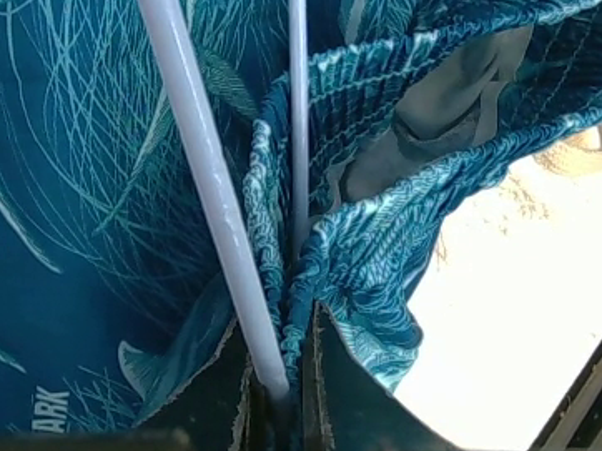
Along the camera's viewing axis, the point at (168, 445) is 3.5 cm out.
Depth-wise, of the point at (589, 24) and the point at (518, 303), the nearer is the point at (589, 24).
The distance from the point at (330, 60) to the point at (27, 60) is 6.7 cm.
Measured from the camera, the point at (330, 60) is 15.6 cm away.
